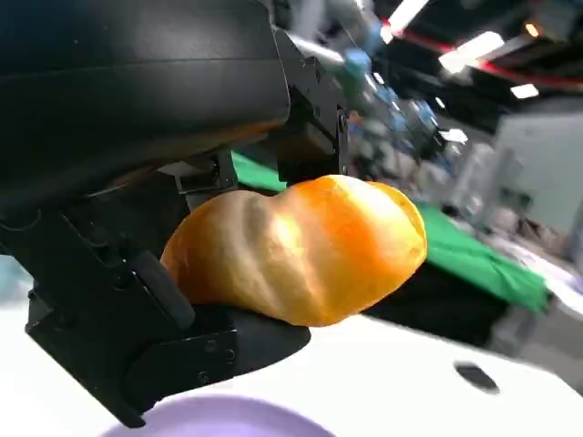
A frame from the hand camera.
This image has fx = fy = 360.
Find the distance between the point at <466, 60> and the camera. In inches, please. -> 158.1 in
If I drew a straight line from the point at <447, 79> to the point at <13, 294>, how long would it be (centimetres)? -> 509.5 cm
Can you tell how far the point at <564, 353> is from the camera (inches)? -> 32.7 in
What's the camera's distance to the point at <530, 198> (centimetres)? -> 117.3 cm
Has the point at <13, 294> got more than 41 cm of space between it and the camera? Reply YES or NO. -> NO
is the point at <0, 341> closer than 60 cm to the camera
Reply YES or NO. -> YES
